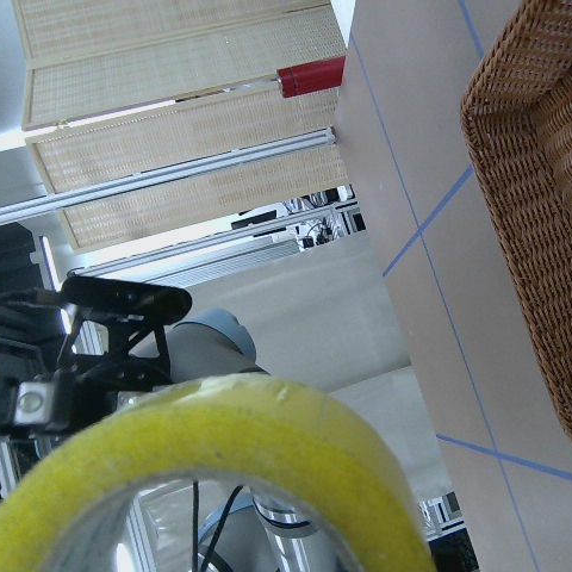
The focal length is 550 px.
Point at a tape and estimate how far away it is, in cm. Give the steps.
Position in the image: (274, 431)
Opposite edges: (30, 473), (402, 473)
Apparent size = 402 - 30 = 372 px
True size: about 7.5 cm
Depth = focal length * true size / apparent size = 550 * 7.5 / 372 = 11.1 cm
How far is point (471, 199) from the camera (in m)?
0.731
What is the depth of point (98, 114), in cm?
175.5
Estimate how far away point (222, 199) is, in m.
1.878
